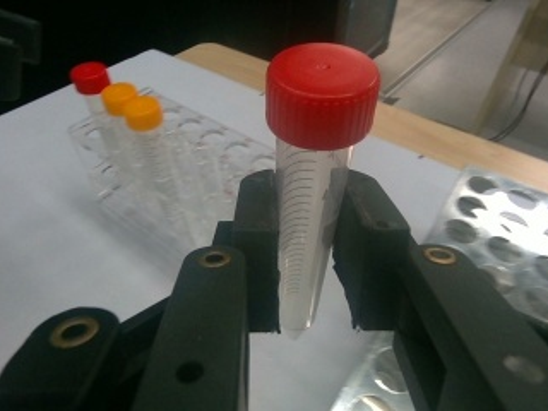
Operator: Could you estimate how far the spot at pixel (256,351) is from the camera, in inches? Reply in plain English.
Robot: The z-distance from the camera to the spot at pixel (256,351) is 9.3 in.
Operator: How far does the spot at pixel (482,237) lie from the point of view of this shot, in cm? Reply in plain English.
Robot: The spot at pixel (482,237) lies at roughly 20.7 cm from the camera.
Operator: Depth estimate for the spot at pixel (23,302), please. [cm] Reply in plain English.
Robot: The spot at pixel (23,302) appears at a camera distance of 25.9 cm.
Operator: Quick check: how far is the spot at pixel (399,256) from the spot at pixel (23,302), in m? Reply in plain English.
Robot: Going straight from the spot at pixel (399,256) to the spot at pixel (23,302) covers 0.276 m.
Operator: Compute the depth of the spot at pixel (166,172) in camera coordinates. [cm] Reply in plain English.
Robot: Relative to the camera, the spot at pixel (166,172) sits at a depth of 24.3 cm.
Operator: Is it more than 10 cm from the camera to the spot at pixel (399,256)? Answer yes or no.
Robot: no
